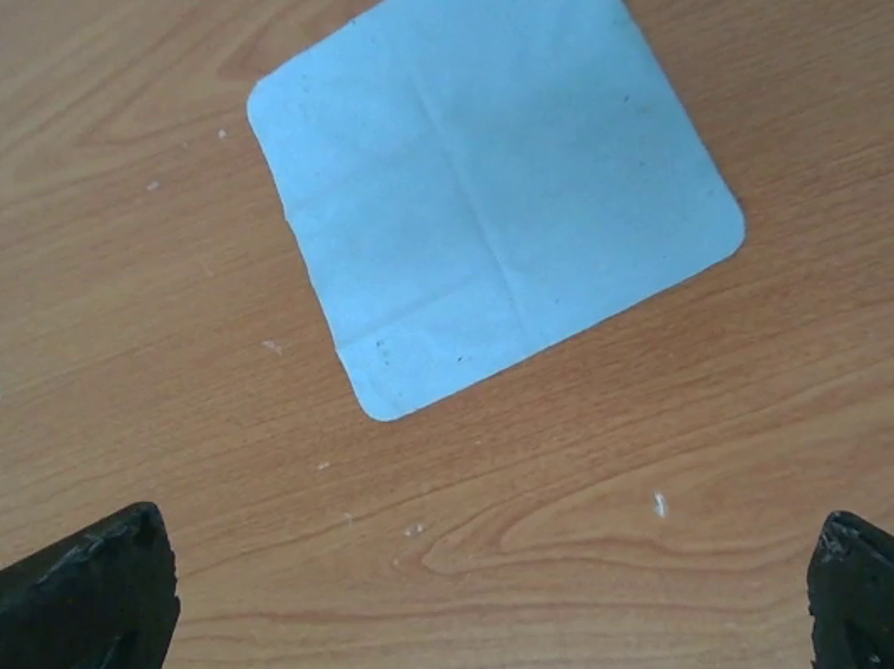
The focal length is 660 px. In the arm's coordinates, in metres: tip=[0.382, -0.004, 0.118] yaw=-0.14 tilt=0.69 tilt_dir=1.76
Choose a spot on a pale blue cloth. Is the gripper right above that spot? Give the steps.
Pale blue cloth: at (494, 173)
Where the gripper would land: (585, 475)
Gap right in the picture ~ -0.026 m
Gap up in the picture ~ 0.097 m
Picture right, in the arm's axes = (cos(yaw), sin(yaw)) = (cos(-0.14), sin(-0.14)) = (0.990, -0.140)
Picture up, in the arm's axes = (-sin(yaw), cos(yaw)) = (0.140, 0.990)
Move = gap right * picture right + gap up * picture up = -0.026 * (0.990, -0.140) + 0.097 * (0.140, 0.990) = (-0.012, 0.100) m
Goal = tip + move = (0.382, -0.004) + (-0.012, 0.100) = (0.370, 0.096) m
Length of the move = sqrt((-0.012)**2 + 0.100**2) = 0.101 m
Lined up (within 0.02 m)? 0.101 >= 0.02, so no
